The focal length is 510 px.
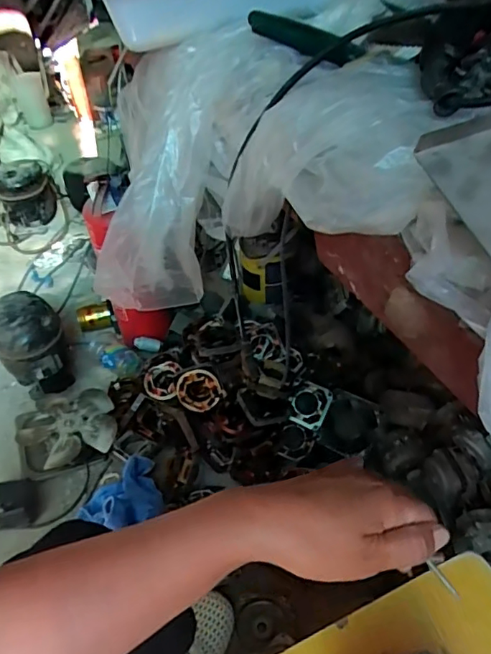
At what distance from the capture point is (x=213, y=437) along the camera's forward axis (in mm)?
927

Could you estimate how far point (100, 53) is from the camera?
2.15 metres

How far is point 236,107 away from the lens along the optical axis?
0.53 meters

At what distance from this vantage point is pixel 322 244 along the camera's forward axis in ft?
1.80

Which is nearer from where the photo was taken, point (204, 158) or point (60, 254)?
point (204, 158)

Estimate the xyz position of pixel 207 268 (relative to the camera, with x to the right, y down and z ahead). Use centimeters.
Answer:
(-10.6, -16.5, 144.8)

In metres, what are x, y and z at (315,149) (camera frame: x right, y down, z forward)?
(0.057, -0.145, 0.421)

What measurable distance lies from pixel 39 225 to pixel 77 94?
826 mm

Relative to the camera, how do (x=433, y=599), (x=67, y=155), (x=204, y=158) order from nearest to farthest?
(x=433, y=599) → (x=204, y=158) → (x=67, y=155)

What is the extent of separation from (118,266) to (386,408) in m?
0.57

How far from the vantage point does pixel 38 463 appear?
97.8cm

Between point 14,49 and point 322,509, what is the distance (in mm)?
2528

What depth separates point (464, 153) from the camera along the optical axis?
295 mm

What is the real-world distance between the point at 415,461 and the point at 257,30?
2.316ft

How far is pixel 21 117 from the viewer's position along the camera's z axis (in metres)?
2.19

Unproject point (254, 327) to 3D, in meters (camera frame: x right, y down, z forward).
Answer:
(0.018, 0.001, 1.033)

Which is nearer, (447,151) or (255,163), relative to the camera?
(447,151)

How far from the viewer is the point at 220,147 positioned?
0.58 m

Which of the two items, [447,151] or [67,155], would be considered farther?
[67,155]

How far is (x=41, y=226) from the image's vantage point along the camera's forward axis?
1.62 meters

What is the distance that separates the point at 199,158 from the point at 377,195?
1.019 ft

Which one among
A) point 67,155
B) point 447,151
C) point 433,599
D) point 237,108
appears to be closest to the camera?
point 447,151

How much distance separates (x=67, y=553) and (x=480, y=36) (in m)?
0.50
